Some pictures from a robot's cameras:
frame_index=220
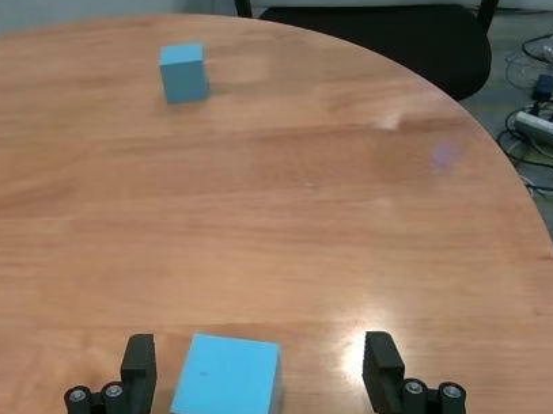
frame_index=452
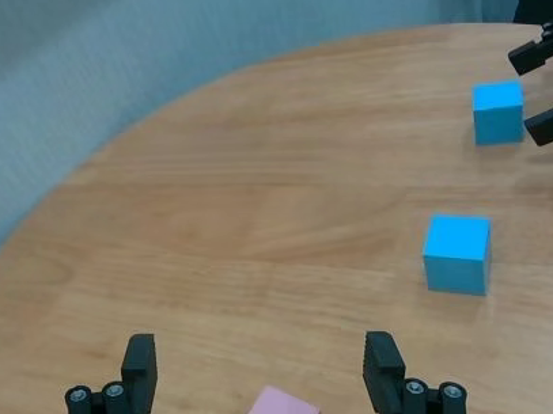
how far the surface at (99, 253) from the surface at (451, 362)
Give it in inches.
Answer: 10.9
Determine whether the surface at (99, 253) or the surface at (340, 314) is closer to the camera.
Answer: surface at (340, 314)
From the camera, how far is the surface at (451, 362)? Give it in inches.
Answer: 10.8
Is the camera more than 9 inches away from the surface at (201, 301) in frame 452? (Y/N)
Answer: Y.
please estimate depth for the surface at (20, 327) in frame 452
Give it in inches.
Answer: 15.1
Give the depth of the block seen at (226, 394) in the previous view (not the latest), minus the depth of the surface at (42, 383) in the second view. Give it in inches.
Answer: -7.0
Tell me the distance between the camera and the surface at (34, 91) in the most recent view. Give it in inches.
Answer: 19.2
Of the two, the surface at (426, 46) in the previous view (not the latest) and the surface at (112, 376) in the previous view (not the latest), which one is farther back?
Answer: surface at (426, 46) in the previous view (not the latest)
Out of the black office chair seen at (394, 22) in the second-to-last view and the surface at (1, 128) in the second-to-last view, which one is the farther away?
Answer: black office chair seen at (394, 22) in the second-to-last view
